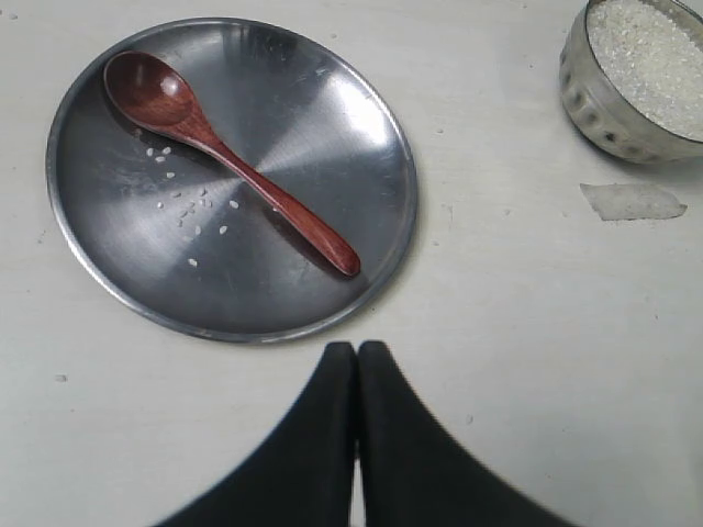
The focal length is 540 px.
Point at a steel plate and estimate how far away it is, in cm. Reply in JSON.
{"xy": [283, 101], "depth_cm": 33.3}
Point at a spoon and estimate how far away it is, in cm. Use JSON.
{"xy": [147, 90], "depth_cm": 30.2}
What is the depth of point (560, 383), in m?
0.317
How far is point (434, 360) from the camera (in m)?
0.301
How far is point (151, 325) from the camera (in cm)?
26.5
